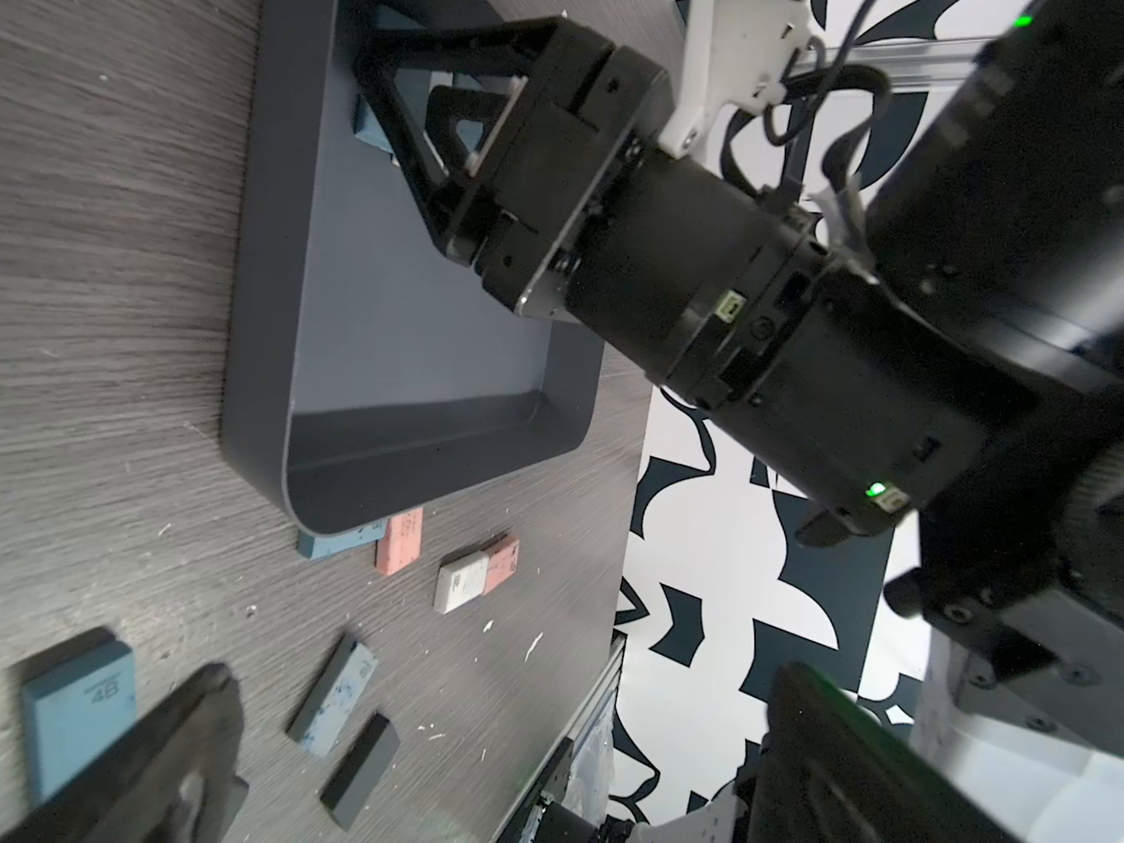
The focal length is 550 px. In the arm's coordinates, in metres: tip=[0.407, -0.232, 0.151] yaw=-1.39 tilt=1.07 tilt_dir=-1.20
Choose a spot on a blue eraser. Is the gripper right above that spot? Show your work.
Blue eraser: at (80, 700)
Where the gripper would land: (89, 505)
Offset right in the picture ≈ -0.016 m
Offset up in the picture ≈ -0.048 m
Picture right, in the arm's axes = (cos(yaw), sin(yaw)) = (cos(-1.39), sin(-1.39)) = (0.180, -0.984)
Picture up, in the arm's axes = (-sin(yaw), cos(yaw)) = (0.984, 0.180)
Move = offset right × picture right + offset up × picture up = -0.016 × (0.180, -0.984) + (-0.048) × (0.984, 0.180) = (-0.050, 0.007) m
Target = tip + move = (0.407, -0.232) + (-0.050, 0.007) = (0.357, -0.225) m
Length of the move = √((-0.050)² + 0.007²) = 0.050 m
Lined up (within 0.02 m)? 0.050 ≥ 0.02, so no
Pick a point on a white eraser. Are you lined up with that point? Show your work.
White eraser: at (460, 583)
Where the gripper would land: (89, 505)
Offset right in the picture ≈ 0.175 m
Offset up in the picture ≈ -0.133 m
Picture right, in the arm's axes = (cos(yaw), sin(yaw)) = (cos(-1.39), sin(-1.39)) = (0.180, -0.984)
Picture up, in the arm's axes = (-sin(yaw), cos(yaw)) = (0.984, 0.180)
Move = offset right × picture right + offset up × picture up = 0.175 × (0.180, -0.984) + (-0.133) × (0.984, 0.180) = (-0.099, -0.196) m
Target = tip + move = (0.407, -0.232) + (-0.099, -0.196) = (0.308, -0.428) m
Length of the move = √((-0.099)² + (-0.196)²) = 0.220 m
Lined up (within 0.02 m)? 0.220 ≥ 0.02, so no
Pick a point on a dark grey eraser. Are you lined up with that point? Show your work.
Dark grey eraser: at (366, 762)
Where the gripper would land: (89, 505)
Offset right in the picture ≈ 0.092 m
Offset up in the picture ≈ -0.183 m
Picture right, in the arm's axes = (cos(yaw), sin(yaw)) = (cos(-1.39), sin(-1.39)) = (0.180, -0.984)
Picture up, in the arm's axes = (-sin(yaw), cos(yaw)) = (0.984, 0.180)
Move = offset right × picture right + offset up × picture up = 0.092 × (0.180, -0.984) + (-0.183) × (0.984, 0.180) = (-0.164, -0.123) m
Target = tip + move = (0.407, -0.232) + (-0.164, -0.123) = (0.243, -0.355) m
Length of the move = √((-0.164)² + (-0.123)²) = 0.205 m
Lined up (within 0.02 m)? 0.205 ≥ 0.02, so no
